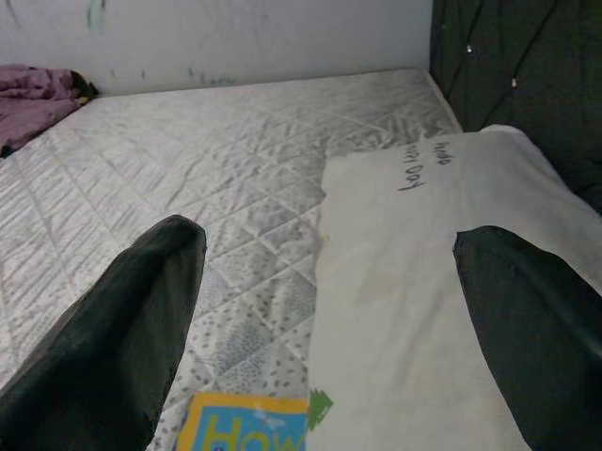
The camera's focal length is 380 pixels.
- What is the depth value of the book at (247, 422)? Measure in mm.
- 419 mm
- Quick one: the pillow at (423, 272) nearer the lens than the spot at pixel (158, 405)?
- no
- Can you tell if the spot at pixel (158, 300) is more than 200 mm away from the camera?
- no
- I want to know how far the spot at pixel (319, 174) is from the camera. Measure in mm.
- 815 mm
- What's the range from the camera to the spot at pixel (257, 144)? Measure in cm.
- 96.4 cm
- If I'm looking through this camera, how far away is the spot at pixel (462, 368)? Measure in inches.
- 10.8 in
